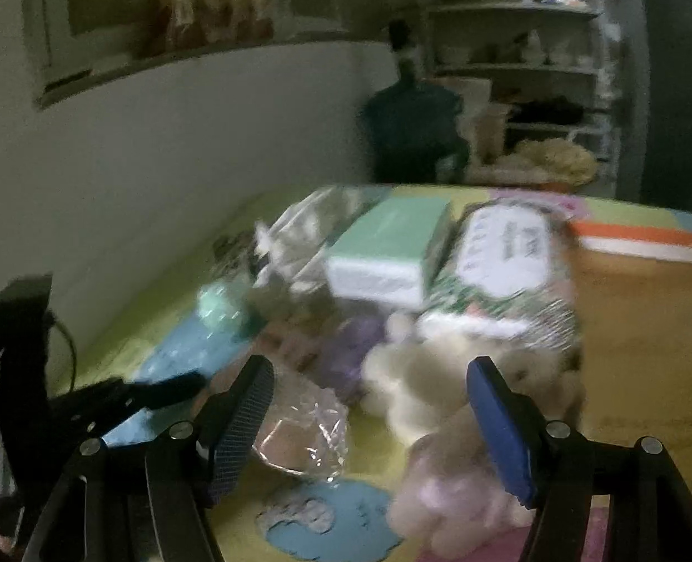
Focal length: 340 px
**What's nearer the camera in this picture, the point at (332, 317) or the point at (654, 396)?
A) the point at (654, 396) B) the point at (332, 317)**
A)

**What's nearer the camera in this picture, the point at (578, 23) or the point at (247, 416)?
A) the point at (578, 23) B) the point at (247, 416)**
B)

**What's nearer the camera in this picture, the point at (108, 171) or the point at (518, 220)?
A) the point at (108, 171) B) the point at (518, 220)**
B)

**Give the depth of the point at (582, 40) relative to the camera.
A) 49.5 cm B) 124.3 cm C) 197.0 cm D) 78.4 cm**
B)

